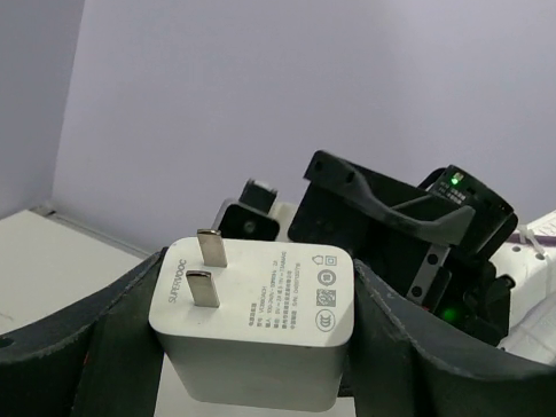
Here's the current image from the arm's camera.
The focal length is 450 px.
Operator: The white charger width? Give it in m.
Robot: 0.051
